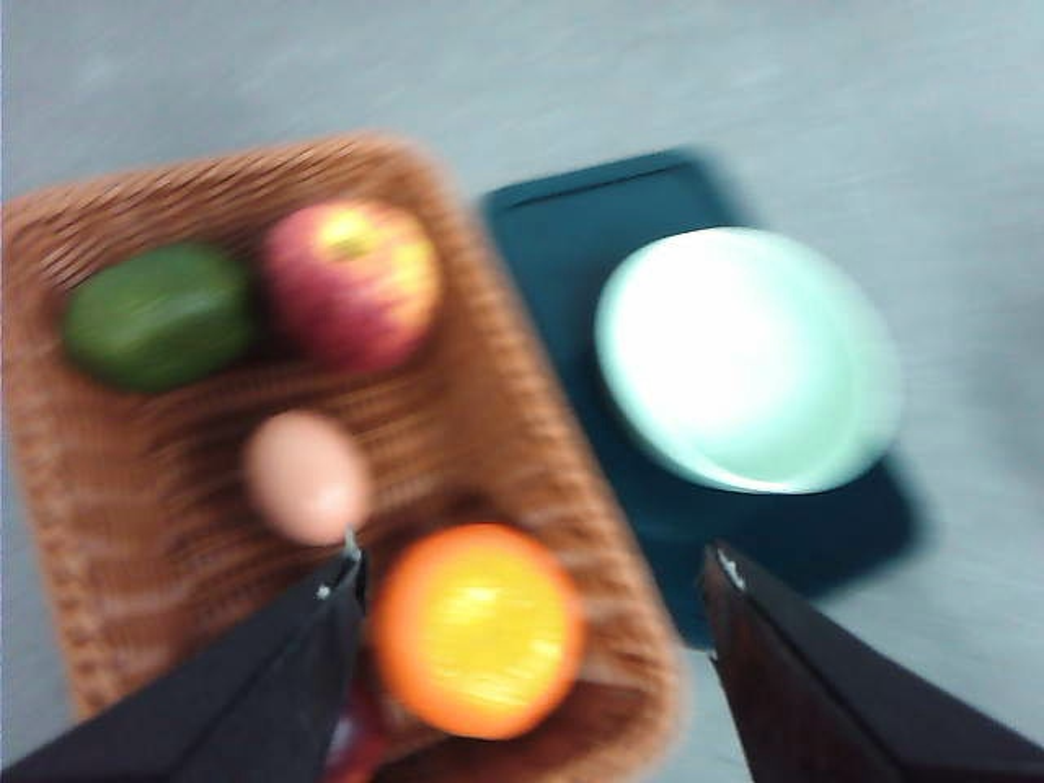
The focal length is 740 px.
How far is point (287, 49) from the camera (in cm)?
44.9
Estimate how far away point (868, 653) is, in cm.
9.1
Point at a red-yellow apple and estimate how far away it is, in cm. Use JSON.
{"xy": [351, 281], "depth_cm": 30.5}
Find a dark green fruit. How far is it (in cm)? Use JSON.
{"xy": [157, 315], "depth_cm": 30.1}
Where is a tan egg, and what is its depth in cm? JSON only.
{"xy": [304, 475], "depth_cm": 30.2}
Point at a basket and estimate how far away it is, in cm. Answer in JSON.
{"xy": [539, 441], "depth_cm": 32.1}
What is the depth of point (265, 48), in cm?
44.6
